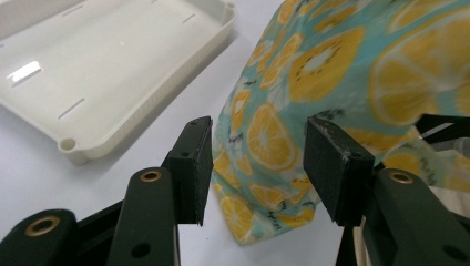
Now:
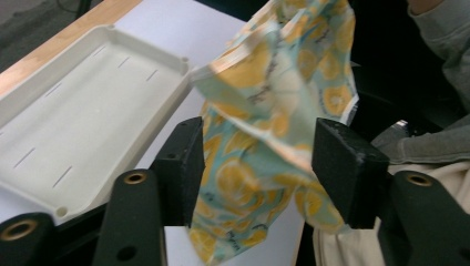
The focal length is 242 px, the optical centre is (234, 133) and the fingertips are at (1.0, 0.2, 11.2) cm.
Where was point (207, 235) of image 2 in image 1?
[243, 206]
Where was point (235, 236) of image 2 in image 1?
[285, 209]
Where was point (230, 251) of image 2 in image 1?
[269, 229]
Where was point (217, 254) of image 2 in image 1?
[255, 230]
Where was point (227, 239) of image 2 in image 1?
[267, 215]
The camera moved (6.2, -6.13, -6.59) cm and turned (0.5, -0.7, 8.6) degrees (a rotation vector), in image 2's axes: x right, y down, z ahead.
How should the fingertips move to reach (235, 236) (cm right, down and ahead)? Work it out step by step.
Match in image 1: (285, 209)
Lens distortion: small
Without the rotation = (285, 209) rotated by (-0.5, 0.7, -8.6) degrees = (299, 203)
Parallax in x = 299 - 235 = 64 px
Pixels from centre = 299 - 234 = 65 px
Depth = (focal length * move right - pixels from centre * move ahead) / parallax = (242 * 6.2 - 65 * (-6.59)) / 64 = (1500.4 - (-428.35)) / 64 = 1928.75 / 64 = 30.1 cm
Right of the camera = (x - centre x) * depth / focal length = (235 - 234) * 30.1 / 242 = 0.1 cm
Down from the camera = (y - centre y) * depth / focal length = (236 - 133) * 30.1 / 242 = 12.8 cm
From the fingertips = (right, down, depth) - fingertips = (0.1, 12.8, 30.1) - (1.0, 0.2, 11.2) = (-0.9, 12.6, 18.9) cm
Between the fingers? no
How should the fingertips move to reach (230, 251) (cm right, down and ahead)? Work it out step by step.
Match in image 1: (269, 229)
Lens distortion: small
Without the rotation = (269, 229) rotated by (-0.5, 0.7, -8.6) degrees = (286, 225)
Parallax in x = 286 - 230 = 56 px
Pixels from centre = 286 - 234 = 52 px
Depth = (focal length * move right - pixels from centre * move ahead) / parallax = (242 * 6.2 - 52 * (-6.59)) / 56 = (1500.4 - (-342.68)) / 56 = 1843.08 / 56 = 32.9 cm
Right of the camera ~ -0.7 cm
Down from the camera ~ 16.2 cm
From the fingertips = (right, down, depth) - fingertips = (-0.7, 16.2, 32.9) - (1.0, 0.2, 11.2) = (-1.7, 16.0, 21.7) cm
Between the fingers? no
